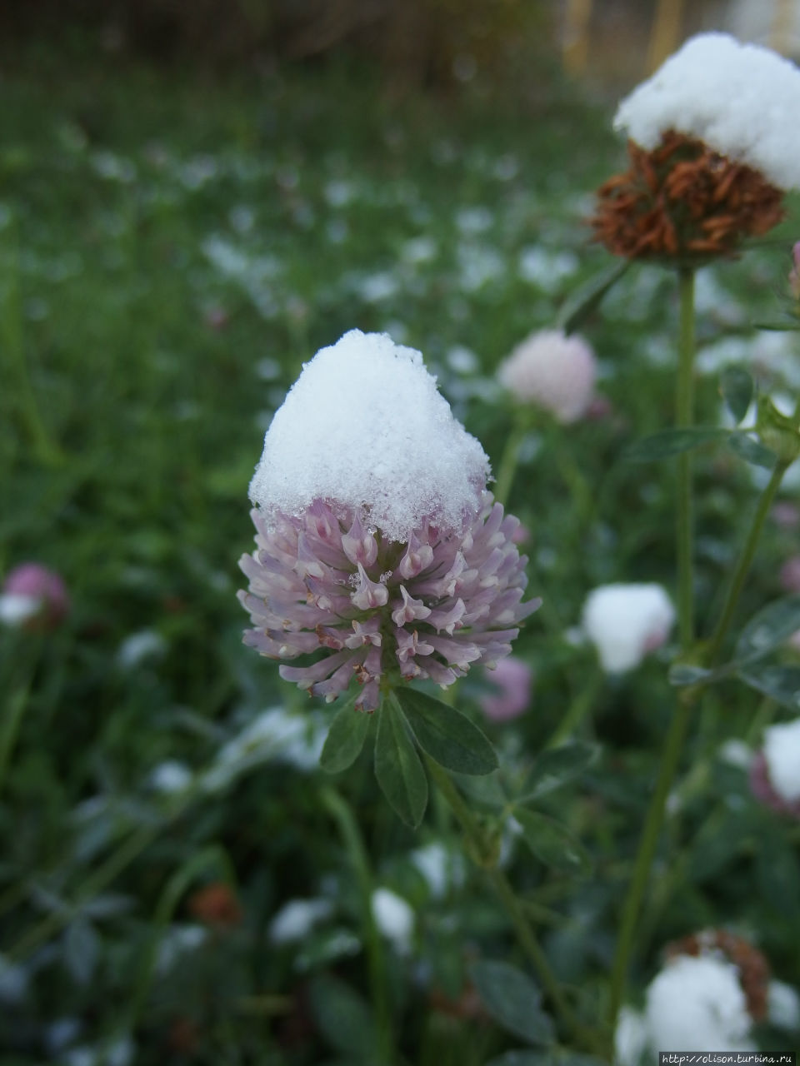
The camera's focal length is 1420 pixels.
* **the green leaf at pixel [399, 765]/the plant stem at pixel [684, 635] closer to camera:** green leaf
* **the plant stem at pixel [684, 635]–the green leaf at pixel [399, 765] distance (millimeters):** 50
